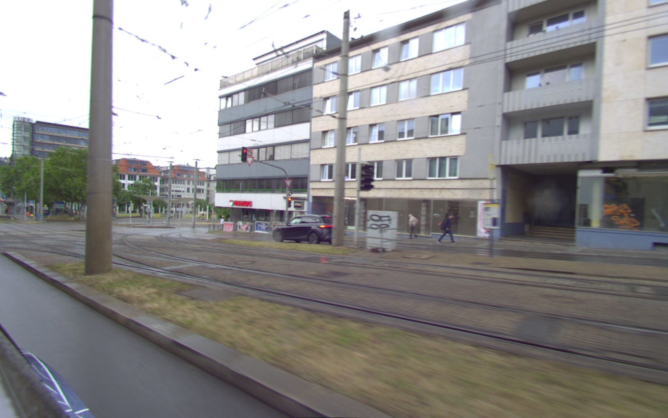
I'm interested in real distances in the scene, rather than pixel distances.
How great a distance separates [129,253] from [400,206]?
22.1m

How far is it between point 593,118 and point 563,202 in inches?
373

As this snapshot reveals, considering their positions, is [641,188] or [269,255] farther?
[641,188]

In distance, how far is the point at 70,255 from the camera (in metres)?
13.4

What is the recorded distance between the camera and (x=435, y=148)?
75.0 feet

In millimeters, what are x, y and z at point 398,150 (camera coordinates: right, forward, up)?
(4928, 24643, 3951)

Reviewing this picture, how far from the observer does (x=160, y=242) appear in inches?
785

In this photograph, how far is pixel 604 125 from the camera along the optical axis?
16582 millimetres

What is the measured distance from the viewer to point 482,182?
2085 centimetres

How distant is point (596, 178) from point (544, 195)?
825 cm

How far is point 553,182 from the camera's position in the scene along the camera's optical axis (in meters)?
24.9

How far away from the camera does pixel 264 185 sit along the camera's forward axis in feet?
129

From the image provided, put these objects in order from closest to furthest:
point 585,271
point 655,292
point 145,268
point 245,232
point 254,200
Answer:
1. point 655,292
2. point 585,271
3. point 145,268
4. point 245,232
5. point 254,200

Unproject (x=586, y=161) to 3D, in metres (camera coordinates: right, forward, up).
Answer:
(13.63, 18.33, 2.36)

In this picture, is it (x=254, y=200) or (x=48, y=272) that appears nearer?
(x=48, y=272)

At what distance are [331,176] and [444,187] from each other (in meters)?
12.3

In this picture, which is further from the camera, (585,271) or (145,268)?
(145,268)

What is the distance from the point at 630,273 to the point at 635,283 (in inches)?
34.2

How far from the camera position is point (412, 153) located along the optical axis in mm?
23899

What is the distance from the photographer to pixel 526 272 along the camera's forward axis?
28.5 ft

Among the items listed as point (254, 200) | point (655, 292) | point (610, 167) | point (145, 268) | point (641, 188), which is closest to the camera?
point (655, 292)

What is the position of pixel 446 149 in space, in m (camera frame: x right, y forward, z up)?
(7.60, 22.36, 3.62)

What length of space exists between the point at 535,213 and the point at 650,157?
10.3 metres
